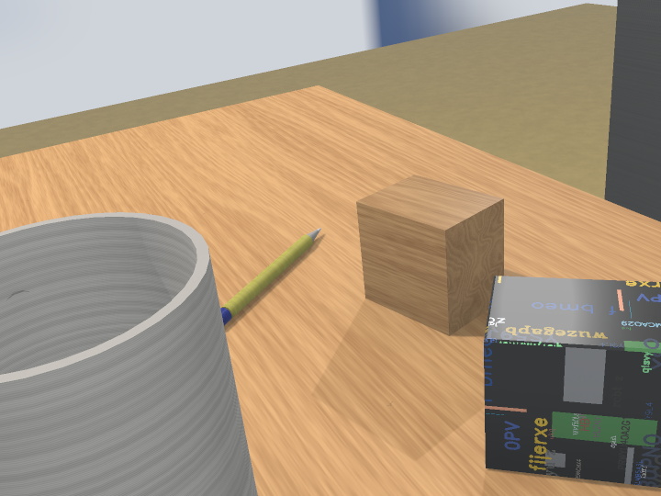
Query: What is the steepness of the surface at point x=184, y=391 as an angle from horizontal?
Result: ~90 deg
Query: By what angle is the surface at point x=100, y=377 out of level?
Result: ~90 deg
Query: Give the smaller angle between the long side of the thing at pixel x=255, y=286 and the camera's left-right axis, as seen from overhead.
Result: ~63 deg
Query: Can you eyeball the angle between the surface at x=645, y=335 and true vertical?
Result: ~90 deg
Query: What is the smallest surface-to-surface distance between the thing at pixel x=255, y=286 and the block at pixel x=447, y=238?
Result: ~0.054 m
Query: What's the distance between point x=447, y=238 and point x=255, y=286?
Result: ~0.115 m
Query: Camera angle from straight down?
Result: ~64 deg
